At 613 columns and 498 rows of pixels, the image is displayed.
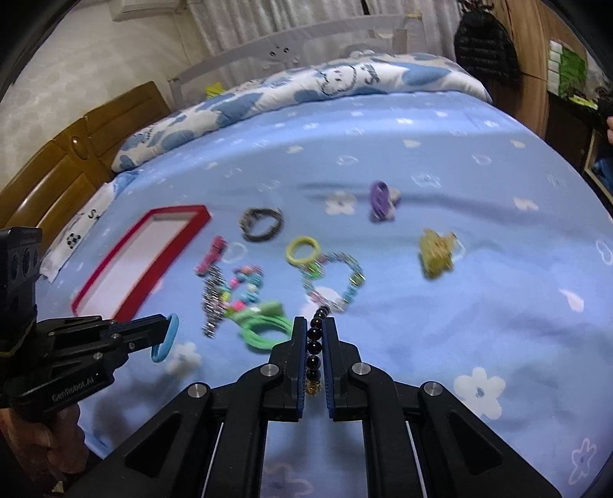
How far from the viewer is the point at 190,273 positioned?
282mm

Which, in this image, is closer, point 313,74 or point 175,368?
point 175,368

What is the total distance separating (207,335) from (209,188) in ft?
1.173

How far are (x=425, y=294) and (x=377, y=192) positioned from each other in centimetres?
14.0

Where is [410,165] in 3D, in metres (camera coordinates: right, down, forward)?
(0.159, -0.155, 0.332)

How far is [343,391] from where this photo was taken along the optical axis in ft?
0.229

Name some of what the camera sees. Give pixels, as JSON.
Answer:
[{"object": "dark bead bracelet", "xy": [315, 345]}]

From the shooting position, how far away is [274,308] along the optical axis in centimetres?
18.7

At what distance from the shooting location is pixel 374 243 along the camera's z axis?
0.786ft

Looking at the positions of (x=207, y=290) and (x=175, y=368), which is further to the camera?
(x=207, y=290)

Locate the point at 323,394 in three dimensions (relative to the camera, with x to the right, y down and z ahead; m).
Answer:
(0.008, 0.092, 0.147)

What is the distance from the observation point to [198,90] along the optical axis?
132.8 centimetres

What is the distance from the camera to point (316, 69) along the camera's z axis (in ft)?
2.742

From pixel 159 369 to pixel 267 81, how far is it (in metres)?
1.310

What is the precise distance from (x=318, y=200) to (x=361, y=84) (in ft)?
2.574

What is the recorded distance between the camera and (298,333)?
0.332 ft

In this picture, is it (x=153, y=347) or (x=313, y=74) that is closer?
(x=153, y=347)

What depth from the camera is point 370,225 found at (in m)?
0.260
